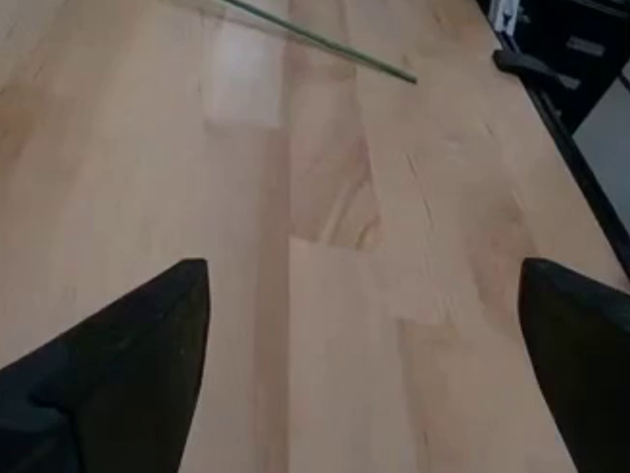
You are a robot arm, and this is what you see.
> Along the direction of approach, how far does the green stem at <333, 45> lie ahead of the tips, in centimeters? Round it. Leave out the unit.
34
